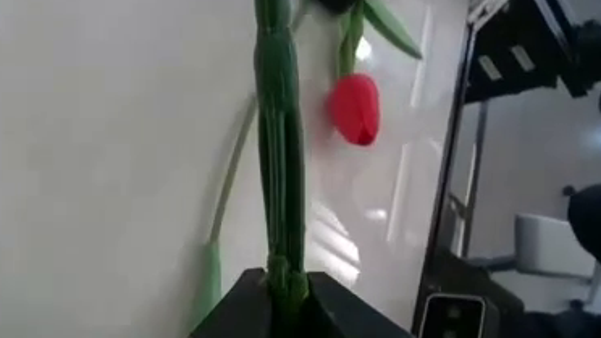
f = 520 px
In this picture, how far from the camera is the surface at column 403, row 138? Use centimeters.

42.2 cm.

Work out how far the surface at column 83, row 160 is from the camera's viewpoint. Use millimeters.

220 mm.

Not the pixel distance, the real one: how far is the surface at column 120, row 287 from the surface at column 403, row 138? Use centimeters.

26.5 cm.

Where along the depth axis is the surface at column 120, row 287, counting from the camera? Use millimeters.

224 mm.

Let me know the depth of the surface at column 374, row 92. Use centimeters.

33.6 cm.

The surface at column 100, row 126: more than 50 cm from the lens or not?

Nope.

